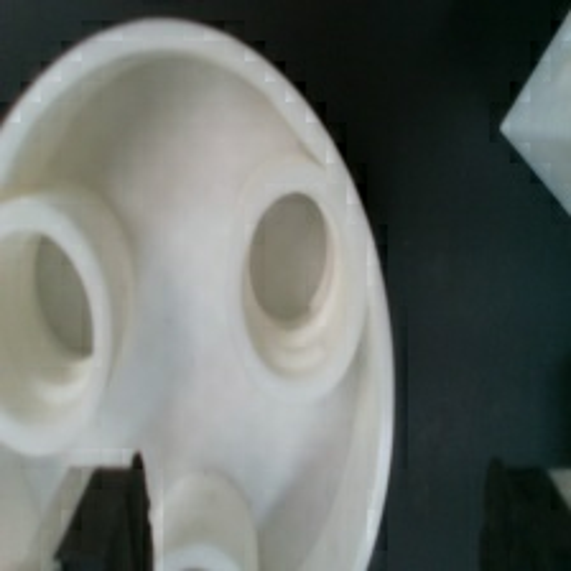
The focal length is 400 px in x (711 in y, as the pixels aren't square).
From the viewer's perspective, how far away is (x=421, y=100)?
0.117 m

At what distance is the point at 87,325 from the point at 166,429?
0.027 metres

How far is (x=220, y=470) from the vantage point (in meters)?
0.118

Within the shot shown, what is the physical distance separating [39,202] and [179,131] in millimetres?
34

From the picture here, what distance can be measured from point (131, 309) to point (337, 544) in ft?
0.217

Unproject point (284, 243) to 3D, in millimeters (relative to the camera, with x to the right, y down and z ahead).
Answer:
(-2, -6, 116)

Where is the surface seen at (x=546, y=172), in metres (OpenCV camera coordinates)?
(0.074, -0.018, 0.117)

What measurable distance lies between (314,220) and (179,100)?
41 millimetres

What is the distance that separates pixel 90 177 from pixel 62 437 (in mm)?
37

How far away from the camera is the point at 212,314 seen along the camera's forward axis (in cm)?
11.3

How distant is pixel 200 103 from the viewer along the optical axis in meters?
0.104

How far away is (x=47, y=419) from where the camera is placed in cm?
9.2

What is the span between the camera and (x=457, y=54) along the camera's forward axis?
11.6cm

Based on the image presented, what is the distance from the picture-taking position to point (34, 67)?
0.349 ft

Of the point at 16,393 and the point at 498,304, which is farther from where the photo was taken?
the point at 498,304

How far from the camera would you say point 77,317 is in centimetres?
11.0

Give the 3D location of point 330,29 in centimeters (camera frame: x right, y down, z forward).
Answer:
(1.1, -4.0, 11.2)

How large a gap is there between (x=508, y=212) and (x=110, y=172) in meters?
0.115

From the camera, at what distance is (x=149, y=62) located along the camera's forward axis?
0.100 m

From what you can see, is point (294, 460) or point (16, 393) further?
point (294, 460)

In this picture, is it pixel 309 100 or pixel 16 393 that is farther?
pixel 309 100
